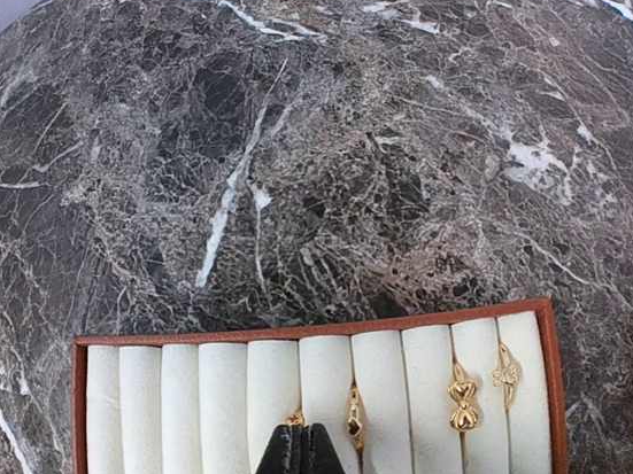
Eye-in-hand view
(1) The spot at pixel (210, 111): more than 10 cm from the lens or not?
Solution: Yes
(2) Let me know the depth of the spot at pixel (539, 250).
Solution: 13.0 cm
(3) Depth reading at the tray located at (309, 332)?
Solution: 10.8 cm
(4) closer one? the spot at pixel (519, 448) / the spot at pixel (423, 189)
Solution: The spot at pixel (519, 448)
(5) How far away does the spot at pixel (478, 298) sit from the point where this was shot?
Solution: 12.7 cm
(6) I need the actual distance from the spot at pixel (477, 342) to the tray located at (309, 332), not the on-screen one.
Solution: 4.7 cm
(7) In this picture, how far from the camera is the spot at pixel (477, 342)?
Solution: 10.1 cm
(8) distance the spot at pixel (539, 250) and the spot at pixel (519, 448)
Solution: 7.2 cm
